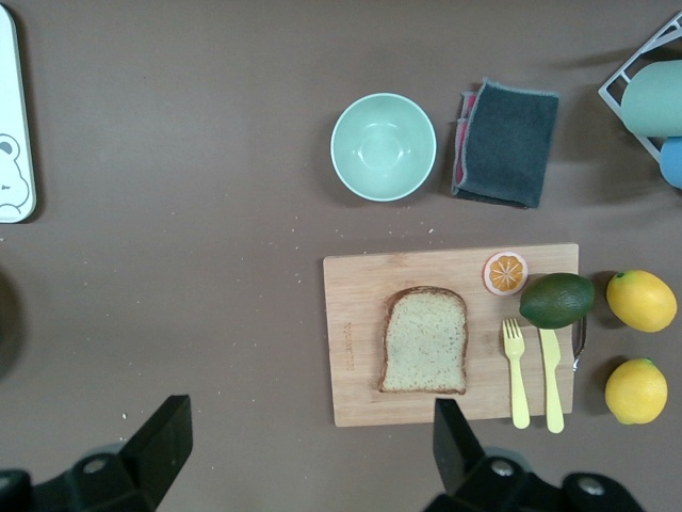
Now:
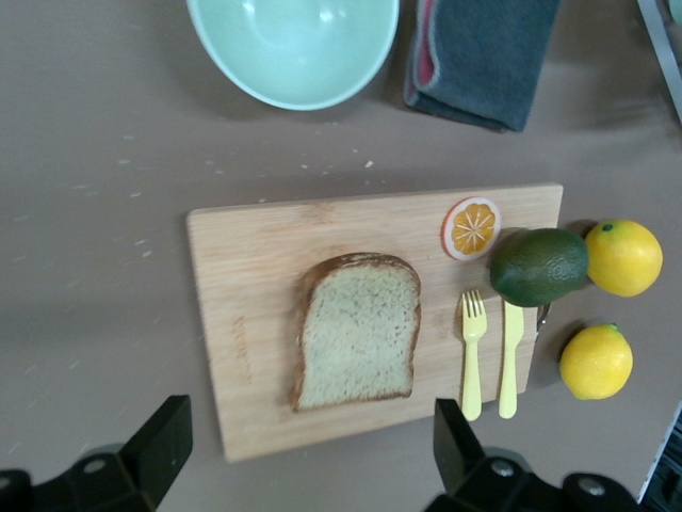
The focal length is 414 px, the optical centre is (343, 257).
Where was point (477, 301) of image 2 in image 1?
[515, 327]
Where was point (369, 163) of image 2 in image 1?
[431, 230]
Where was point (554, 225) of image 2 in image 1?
[575, 272]
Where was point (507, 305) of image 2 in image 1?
[542, 333]
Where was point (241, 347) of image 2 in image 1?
[348, 343]
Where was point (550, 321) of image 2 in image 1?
[589, 354]
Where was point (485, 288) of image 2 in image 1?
[521, 318]
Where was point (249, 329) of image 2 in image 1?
[354, 331]
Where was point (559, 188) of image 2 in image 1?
[575, 246]
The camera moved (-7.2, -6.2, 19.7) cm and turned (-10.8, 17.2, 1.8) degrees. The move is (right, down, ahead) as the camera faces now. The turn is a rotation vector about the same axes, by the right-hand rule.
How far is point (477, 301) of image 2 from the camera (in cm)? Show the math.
Match in image 1: (515, 327)
Lens distortion: small
With the camera's turn undone = (515, 327) rotated by (10.8, -17.2, -1.8) degrees = (381, 242)
Shift in x = 381 - 477 = -96 px
Pixels from centre = 381 - 343 = 38 px
Depth = (focal length · move right - pixels from centre · move ahead) / shift = (414 · (-7.2) - 38 · 19.7) / (-96) = (-2980.8 - 748.6) / (-96) = -3729.4 / (-96) = 38.8 cm
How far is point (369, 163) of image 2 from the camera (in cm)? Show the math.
Match in image 1: (431, 230)
Lens distortion: small
With the camera's turn undone = (431, 230) rotated by (10.8, -17.2, -1.8) degrees = (304, 149)
Shift in x = 304 - 369 = -65 px
Pixels from centre = 304 - 343 = -39 px
Depth = (focal length · move right - pixels from centre · move ahead) / shift = (414 · (-7.2) - (-39) · 19.7) / (-65) = (-2980.8 - (-768.3)) / (-65) = -2212.5 / (-65) = 34.0 cm
